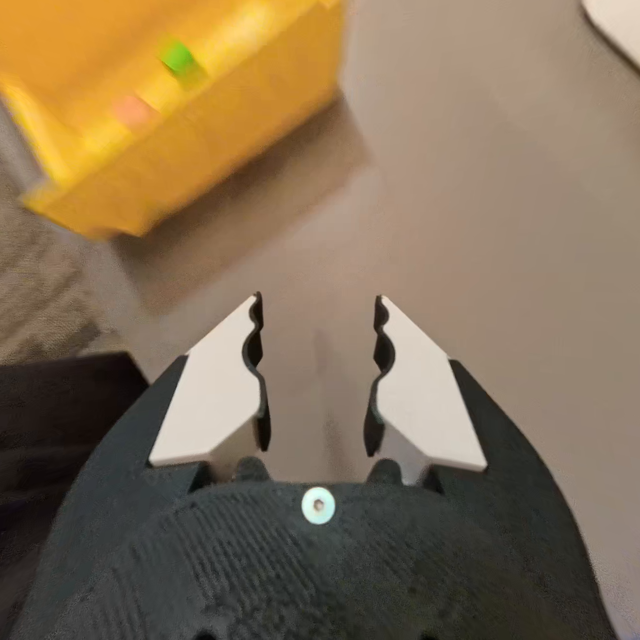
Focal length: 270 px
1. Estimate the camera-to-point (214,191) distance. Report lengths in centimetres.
28.6 cm
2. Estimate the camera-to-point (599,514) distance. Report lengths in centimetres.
23.0 cm
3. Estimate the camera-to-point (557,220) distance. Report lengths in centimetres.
23.8 cm
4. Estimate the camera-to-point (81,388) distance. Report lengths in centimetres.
26.6 cm
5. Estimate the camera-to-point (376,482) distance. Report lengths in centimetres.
5.7 cm
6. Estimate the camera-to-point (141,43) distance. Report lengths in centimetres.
29.9 cm
